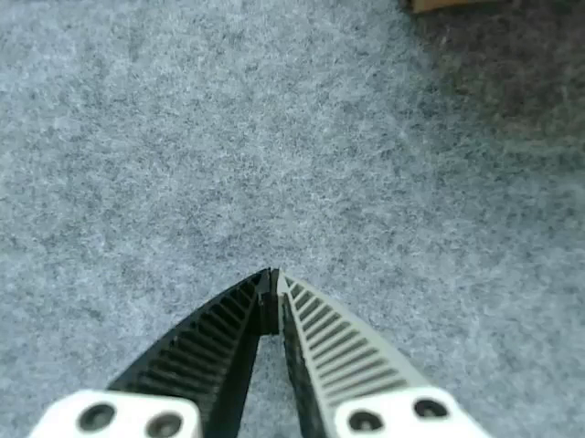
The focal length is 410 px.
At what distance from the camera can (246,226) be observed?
0.127 meters

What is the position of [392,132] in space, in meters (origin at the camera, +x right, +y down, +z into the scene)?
(0.032, -0.024, 0.123)

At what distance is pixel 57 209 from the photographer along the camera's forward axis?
13.4 cm

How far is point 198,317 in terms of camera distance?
0.331ft

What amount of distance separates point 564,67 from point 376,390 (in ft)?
0.342

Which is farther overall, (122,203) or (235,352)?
(122,203)

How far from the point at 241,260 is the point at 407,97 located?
0.069 meters

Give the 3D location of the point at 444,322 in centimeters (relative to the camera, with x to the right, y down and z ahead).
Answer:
(4.7, 3.2, 12.3)

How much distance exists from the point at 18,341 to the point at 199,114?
9.5 cm

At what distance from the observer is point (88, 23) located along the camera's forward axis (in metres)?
0.132

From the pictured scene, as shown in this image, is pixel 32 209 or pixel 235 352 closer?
pixel 235 352

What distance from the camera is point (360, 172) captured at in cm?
12.4

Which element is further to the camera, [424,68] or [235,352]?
[424,68]

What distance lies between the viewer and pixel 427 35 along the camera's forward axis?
121mm

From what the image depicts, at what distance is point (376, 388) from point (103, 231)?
0.096m

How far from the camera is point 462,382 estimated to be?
122mm

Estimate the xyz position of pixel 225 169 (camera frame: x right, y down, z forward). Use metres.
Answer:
(-0.018, -0.014, 0.128)

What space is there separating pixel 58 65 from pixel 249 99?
6.3 centimetres

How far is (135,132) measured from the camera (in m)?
0.131

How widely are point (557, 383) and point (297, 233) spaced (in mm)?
87

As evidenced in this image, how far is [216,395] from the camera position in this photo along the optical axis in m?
0.079
